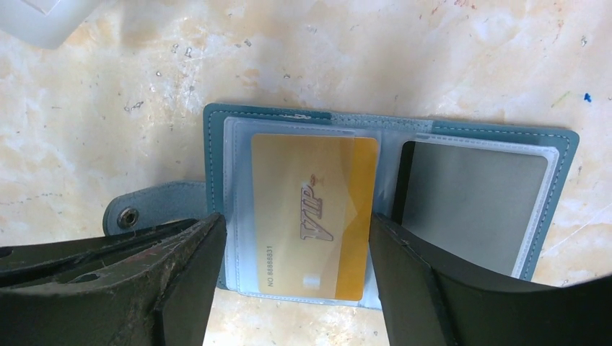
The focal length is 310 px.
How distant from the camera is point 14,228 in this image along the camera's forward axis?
0.629 ft

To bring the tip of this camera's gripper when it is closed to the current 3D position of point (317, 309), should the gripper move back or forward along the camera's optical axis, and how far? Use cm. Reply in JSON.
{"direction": "forward", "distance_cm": 2.8}

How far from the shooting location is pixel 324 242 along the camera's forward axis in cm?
15.0

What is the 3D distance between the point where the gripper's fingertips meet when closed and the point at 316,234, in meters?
0.012

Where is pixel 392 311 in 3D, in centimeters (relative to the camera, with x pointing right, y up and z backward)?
(3.1, -4.9, -11.2)

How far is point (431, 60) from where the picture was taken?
0.127 m

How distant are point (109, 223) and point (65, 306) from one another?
3.92 inches

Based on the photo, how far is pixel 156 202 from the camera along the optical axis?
0.486ft

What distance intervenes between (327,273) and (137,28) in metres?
0.146

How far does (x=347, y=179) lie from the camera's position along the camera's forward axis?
0.456ft

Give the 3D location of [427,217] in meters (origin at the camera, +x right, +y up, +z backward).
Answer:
(0.056, -0.020, -0.144)

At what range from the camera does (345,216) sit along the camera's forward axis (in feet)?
0.474

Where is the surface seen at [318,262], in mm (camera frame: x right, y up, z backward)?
(6, -43, -154)

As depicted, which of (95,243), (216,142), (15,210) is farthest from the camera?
(15,210)

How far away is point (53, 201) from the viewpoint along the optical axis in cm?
18.0

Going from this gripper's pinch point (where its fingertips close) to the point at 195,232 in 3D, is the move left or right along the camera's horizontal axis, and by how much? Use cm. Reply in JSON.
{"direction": "left", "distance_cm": 3.6}

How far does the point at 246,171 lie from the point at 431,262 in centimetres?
9.1

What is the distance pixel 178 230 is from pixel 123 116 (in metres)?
0.064

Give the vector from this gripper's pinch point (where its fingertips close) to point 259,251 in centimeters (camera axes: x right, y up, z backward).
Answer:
(-1.9, -1.8, -0.7)

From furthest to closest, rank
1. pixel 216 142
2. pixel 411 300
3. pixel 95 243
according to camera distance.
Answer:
pixel 216 142, pixel 95 243, pixel 411 300

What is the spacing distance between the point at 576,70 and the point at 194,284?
164 millimetres

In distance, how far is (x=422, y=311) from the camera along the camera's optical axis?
0.085m

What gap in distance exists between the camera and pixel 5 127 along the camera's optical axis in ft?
0.555

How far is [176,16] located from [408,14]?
0.326ft

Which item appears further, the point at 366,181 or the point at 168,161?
the point at 168,161

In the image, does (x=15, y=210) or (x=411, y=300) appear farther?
(x=15, y=210)

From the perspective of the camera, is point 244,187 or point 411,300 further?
point 244,187
